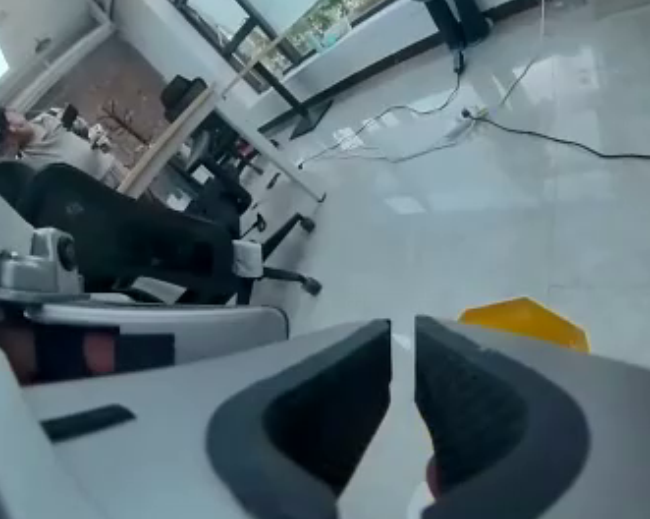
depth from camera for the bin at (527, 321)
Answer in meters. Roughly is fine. ~0.38 m
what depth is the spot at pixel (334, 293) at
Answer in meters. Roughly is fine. ~1.14 m
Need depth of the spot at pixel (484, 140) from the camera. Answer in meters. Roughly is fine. ~0.92 m
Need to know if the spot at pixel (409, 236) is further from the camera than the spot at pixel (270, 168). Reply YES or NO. NO
